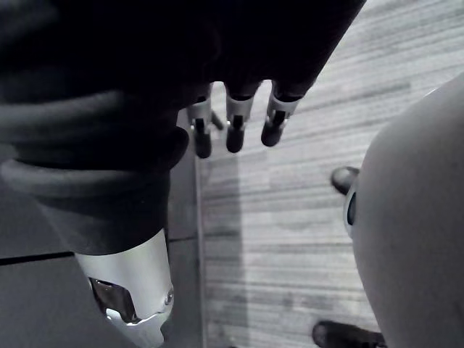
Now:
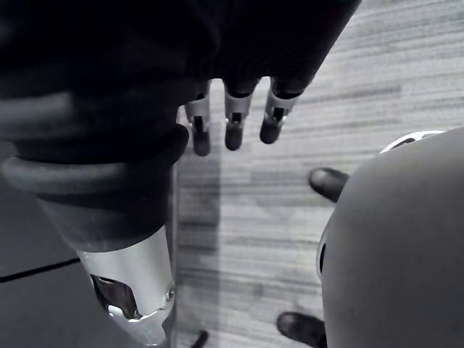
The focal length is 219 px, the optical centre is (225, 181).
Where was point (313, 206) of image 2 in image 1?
[337, 206]
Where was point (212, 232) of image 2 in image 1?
[235, 241]
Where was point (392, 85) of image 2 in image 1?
[401, 82]
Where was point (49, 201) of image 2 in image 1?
on the gripper
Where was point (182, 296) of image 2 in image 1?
[210, 310]
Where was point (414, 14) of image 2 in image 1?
[412, 16]
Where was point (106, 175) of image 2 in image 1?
on the gripper
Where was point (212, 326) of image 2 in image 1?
[242, 341]
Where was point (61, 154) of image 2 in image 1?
on the gripper
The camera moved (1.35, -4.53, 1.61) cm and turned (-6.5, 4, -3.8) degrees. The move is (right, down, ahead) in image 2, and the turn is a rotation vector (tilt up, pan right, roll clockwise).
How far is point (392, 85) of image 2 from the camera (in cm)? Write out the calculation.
In image 1: (401, 82)
Lens distortion: small
Without the rotation = (401, 82) rotated by (6.5, -4, 3.8) degrees = (393, 69)
Shift in y = 69 - 85 = -16 px
Pixels from centre = 69 - 181 = -112 px
Depth = (focal length * move down - pixels from centre * move ahead) / shift = (219 * (-4.53) - (-112) * 1.61) / (-16) = (-992.07 - (-180.32)) / (-16) = -811.75 / (-16) = 50.7 cm
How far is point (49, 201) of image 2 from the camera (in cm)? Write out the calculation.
In image 1: it moves with the camera, so can't triangulate
Estimated depth ~ 5.8 cm
